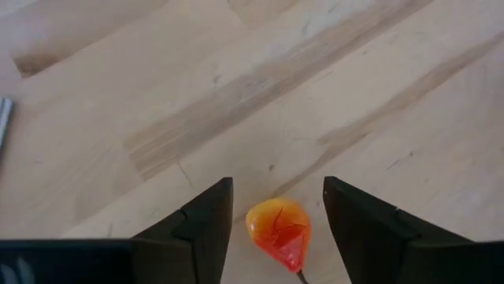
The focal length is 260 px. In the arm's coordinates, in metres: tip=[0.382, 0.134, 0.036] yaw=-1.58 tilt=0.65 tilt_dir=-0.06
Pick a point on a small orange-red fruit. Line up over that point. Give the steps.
Small orange-red fruit: pixel (279, 230)
Going straight down, the gripper lands at: (269, 193)
Error right in the picture ≈ 0.001 m
Error up in the picture ≈ -0.018 m
Picture right, in the arm's axes = (cos(yaw), sin(yaw)) = (cos(-1.58), sin(-1.58)) = (-0.009, -1.000)
Picture up, in the arm's axes = (-sin(yaw), cos(yaw)) = (1.000, -0.009)
Move = error right · picture right + error up · picture up = 0.001 · (-0.009, -1.000) + (-0.018) · (1.000, -0.009) = (-0.018, -0.001) m
Goal = tip + move = (0.382, 0.134) + (-0.018, -0.001) = (0.364, 0.133) m
Distance to move = √((-0.018)² + (-0.001)²) = 0.018 m
Lined up to begin with (within 0.02 m)? 0.018 < 0.02, so yes
